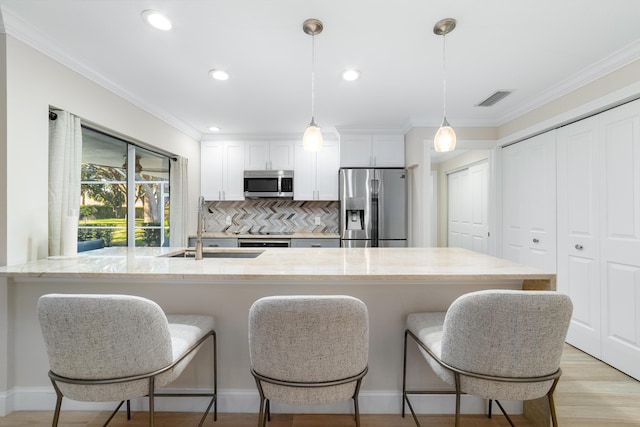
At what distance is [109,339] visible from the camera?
3.97ft

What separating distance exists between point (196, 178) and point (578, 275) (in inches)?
179

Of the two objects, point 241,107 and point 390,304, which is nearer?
point 390,304

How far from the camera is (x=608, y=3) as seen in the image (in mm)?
1729

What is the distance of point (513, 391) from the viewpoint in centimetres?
124

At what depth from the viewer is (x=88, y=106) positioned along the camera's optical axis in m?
2.47

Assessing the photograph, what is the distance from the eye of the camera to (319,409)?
6.06ft

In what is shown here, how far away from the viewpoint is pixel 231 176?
4.63 meters

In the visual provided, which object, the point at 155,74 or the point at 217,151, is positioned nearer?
the point at 155,74

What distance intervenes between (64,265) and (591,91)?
3.94 metres

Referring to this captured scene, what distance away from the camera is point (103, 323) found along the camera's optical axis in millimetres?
1196

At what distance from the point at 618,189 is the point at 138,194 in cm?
438

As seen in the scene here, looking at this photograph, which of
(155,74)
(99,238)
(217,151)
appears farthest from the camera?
(217,151)

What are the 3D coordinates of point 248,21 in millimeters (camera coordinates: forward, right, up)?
(1895, -429, 1153)

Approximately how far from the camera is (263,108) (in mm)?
3471

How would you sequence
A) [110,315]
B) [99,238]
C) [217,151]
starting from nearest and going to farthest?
[110,315]
[99,238]
[217,151]

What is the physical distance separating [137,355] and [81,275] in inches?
24.4

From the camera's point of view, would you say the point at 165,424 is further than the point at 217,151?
No

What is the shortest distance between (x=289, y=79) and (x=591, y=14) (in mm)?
2027

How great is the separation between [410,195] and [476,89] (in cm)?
155

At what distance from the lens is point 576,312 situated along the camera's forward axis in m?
2.83

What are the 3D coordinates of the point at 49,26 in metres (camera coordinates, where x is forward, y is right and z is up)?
(1.94, -1.66, 1.15)

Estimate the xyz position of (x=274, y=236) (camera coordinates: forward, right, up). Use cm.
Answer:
(434, -63, -32)
